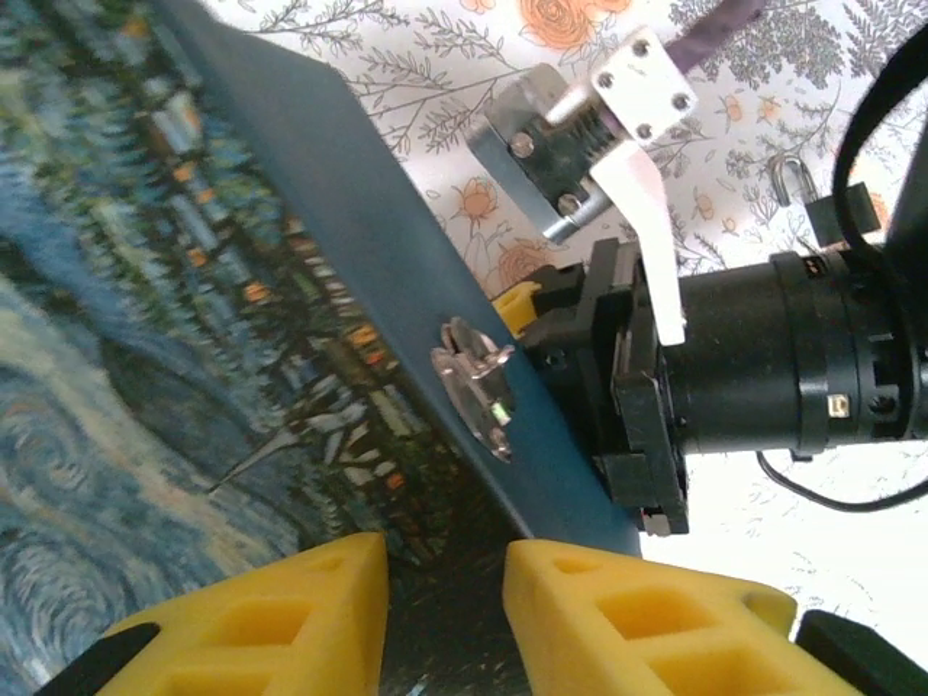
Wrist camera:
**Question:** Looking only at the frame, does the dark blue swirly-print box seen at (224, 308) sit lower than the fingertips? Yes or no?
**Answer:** No

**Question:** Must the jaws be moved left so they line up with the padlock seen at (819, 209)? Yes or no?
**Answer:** No

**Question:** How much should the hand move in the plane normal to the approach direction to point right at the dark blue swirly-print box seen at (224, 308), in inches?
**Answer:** Left: 1.7 in, up: 1.4 in

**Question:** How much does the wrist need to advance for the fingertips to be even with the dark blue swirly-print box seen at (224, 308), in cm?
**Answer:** 1.9 cm

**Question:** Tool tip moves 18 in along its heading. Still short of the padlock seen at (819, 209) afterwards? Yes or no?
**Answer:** No

